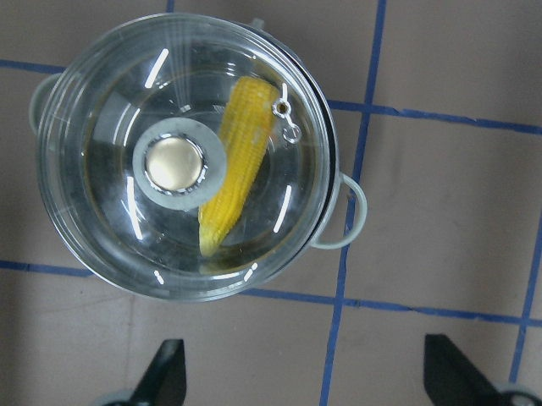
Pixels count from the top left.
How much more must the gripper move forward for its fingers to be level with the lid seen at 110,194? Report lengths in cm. 21.6 centimeters
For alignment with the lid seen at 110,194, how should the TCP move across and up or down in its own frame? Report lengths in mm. 166 millimeters to the left, then 46 millimeters up
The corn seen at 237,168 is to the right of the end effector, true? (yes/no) No
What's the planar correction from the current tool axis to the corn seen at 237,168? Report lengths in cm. 4.7 centimeters to the left, then 7.1 centimeters up
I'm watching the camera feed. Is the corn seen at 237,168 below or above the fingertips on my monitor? Above
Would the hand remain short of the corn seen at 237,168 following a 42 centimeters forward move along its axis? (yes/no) No
